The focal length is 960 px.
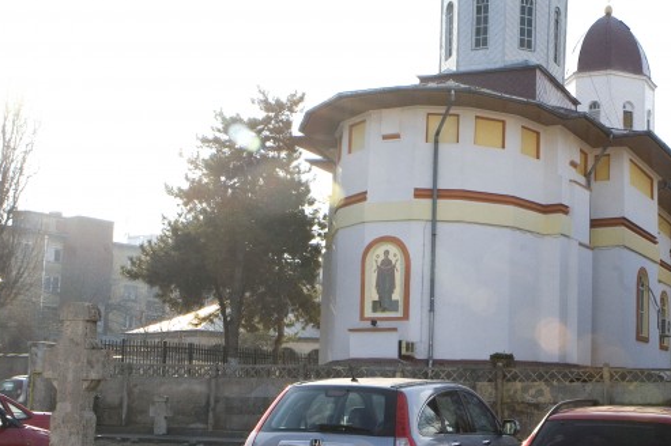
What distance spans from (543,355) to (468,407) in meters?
19.3

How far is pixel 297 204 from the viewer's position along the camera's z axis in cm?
3528

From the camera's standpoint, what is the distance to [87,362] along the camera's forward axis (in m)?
10.8

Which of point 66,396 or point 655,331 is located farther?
point 655,331

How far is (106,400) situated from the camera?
26899 mm

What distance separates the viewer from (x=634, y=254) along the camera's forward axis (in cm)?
3297

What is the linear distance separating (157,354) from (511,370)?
1312 centimetres

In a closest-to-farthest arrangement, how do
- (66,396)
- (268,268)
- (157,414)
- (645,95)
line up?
1. (66,396)
2. (157,414)
3. (268,268)
4. (645,95)

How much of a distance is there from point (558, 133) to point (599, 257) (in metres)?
5.21

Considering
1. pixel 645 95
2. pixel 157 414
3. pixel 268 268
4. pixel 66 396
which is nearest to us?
pixel 66 396

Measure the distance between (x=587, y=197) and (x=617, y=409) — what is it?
83.7 feet

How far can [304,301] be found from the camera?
36.0 m

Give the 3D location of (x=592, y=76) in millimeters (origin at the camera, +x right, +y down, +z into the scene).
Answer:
(12706, -7262, 46616)

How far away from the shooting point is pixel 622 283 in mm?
32026

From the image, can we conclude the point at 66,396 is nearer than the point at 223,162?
Yes

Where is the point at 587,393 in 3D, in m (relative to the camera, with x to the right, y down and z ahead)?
(5.19, 3.53, 19.33)

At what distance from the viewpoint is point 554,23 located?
33552mm

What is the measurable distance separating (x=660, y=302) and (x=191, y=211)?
60.8 ft

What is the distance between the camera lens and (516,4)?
107 ft

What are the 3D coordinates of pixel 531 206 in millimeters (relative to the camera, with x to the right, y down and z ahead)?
(5960, -525, 28814)

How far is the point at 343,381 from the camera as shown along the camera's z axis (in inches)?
350

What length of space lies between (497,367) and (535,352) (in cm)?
841
